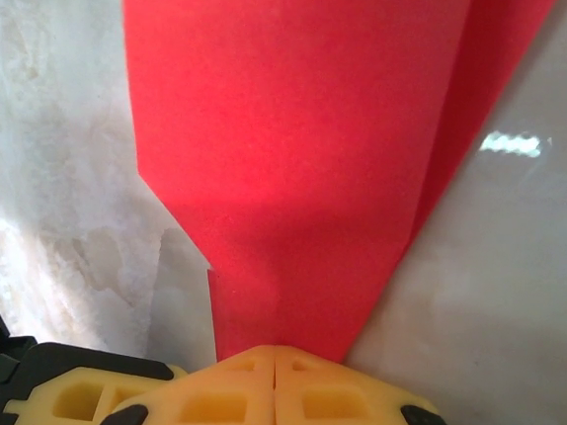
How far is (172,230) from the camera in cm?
11.0

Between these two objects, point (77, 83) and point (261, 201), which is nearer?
point (261, 201)

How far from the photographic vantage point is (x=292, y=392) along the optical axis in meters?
0.067

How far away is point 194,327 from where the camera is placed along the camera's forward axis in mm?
114

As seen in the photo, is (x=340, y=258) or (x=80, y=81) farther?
(x=80, y=81)

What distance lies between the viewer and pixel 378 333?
7.6 centimetres

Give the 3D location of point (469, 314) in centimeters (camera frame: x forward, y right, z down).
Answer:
(6.3, 3.0, 1.7)

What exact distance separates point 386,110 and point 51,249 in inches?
6.58

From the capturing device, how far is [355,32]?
6.6 centimetres

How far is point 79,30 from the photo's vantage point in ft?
0.388

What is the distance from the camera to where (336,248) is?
7.9 cm

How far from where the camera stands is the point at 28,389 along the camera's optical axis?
9.1 cm

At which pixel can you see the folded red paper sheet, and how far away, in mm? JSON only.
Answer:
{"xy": [295, 153], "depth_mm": 79}

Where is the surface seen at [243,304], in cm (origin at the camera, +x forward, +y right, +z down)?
(9.8, -1.0, 2.3)

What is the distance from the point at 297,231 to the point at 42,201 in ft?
0.454

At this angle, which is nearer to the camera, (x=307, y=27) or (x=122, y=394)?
(x=307, y=27)

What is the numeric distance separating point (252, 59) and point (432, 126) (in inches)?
1.52

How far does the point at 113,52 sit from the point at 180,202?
48 mm
